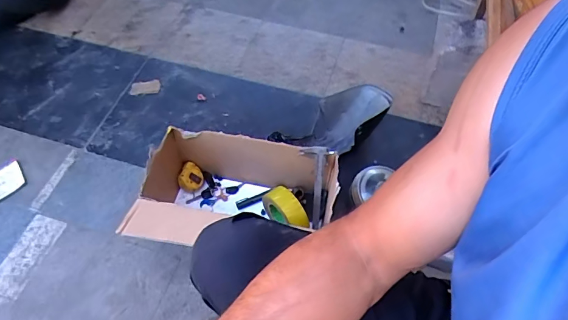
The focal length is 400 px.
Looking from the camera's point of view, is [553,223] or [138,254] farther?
[138,254]

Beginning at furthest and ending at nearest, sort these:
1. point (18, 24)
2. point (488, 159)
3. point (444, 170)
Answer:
point (18, 24), point (444, 170), point (488, 159)

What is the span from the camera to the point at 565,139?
21.7cm

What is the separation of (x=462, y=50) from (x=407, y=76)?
0.799 feet

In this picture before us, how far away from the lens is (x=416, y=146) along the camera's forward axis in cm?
117.3

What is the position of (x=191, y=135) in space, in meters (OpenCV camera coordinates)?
(-0.213, -0.057, 0.922)

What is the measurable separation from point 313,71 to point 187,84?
420 millimetres

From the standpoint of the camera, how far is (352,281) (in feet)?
1.268

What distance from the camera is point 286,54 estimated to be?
53.96 inches

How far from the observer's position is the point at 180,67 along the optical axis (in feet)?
4.297

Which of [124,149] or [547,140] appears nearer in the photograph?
[547,140]

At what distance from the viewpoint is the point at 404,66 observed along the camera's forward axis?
1358 millimetres

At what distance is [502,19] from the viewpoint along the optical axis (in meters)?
0.899

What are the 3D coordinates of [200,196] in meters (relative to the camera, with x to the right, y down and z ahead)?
(-0.213, 0.094, 1.024)

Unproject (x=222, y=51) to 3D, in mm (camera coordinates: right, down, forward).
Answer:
(-208, -366, 1346)

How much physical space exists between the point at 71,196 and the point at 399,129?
3.027 feet

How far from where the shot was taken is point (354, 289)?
389 millimetres

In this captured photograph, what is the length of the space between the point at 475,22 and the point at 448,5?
510 millimetres

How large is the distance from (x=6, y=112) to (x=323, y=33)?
106.3 centimetres

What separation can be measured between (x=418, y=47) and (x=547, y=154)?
129.9 cm

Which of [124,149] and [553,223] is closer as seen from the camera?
[553,223]

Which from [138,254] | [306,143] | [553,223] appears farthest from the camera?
[306,143]

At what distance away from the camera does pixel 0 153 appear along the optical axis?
3.730 feet
